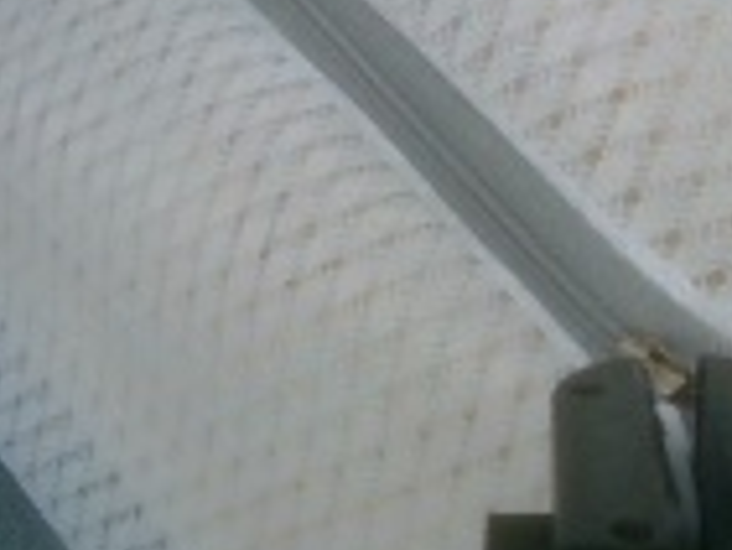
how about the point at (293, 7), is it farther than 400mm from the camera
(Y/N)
N.
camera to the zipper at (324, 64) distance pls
The depth is 189mm.
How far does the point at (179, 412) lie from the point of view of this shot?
The camera is 186mm from the point at (179, 412).
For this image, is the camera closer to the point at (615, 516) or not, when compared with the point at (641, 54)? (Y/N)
Y.
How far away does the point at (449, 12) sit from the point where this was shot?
The point at (449, 12) sits about 178mm away.
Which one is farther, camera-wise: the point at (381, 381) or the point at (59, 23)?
The point at (59, 23), I'd say.
